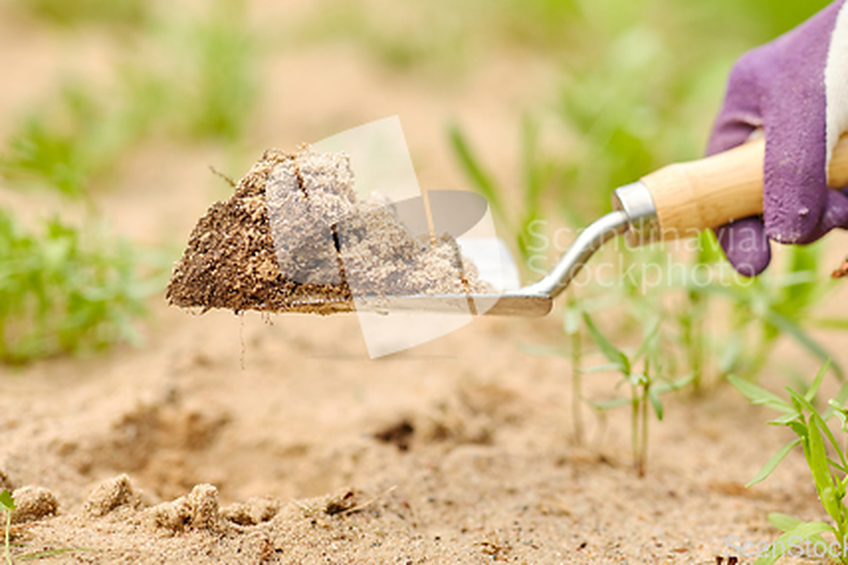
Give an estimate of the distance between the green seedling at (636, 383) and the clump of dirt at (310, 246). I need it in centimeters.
13.8 cm
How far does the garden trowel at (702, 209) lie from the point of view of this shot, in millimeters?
401 mm
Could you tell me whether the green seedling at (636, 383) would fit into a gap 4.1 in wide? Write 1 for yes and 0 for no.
1
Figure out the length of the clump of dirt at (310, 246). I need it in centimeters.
9.9 cm
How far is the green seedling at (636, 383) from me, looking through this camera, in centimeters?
42.2 cm
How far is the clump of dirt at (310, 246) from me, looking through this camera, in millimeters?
377 mm
